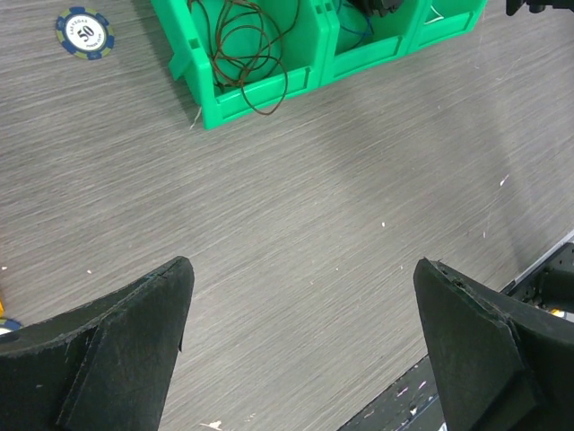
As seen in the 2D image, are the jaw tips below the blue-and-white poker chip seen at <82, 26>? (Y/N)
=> Y
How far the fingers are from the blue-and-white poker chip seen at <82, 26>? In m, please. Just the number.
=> 0.294
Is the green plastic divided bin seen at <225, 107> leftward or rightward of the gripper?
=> left
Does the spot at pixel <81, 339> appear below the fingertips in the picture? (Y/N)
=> Y
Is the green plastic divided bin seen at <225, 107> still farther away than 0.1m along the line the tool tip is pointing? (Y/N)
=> Y
